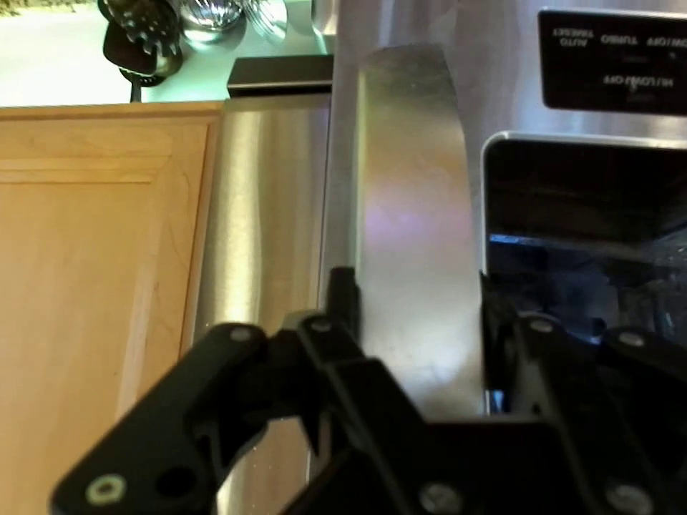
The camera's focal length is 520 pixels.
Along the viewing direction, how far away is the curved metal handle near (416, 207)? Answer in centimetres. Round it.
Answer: Relative to the camera, the curved metal handle near (416, 207) sits at a depth of 17 cm.
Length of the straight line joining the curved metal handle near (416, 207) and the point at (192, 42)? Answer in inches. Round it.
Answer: In the real scene, the curved metal handle near (416, 207) and the point at (192, 42) are separated by 27 in, point to point.
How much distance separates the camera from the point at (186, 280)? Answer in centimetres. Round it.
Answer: The distance between the lens and the point at (186, 280) is 40 cm.
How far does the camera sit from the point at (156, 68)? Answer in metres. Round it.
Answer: Relative to the camera, the point at (156, 68) sits at a depth of 0.74 m.
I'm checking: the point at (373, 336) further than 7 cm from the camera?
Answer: Yep.
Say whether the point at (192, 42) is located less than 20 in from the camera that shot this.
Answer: Nope.
